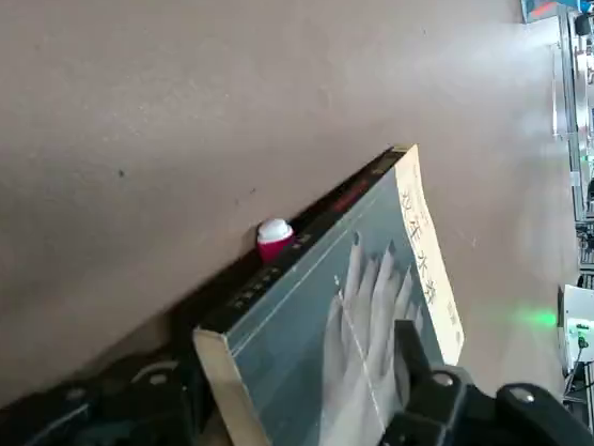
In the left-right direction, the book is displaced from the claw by 0.006 meters left.
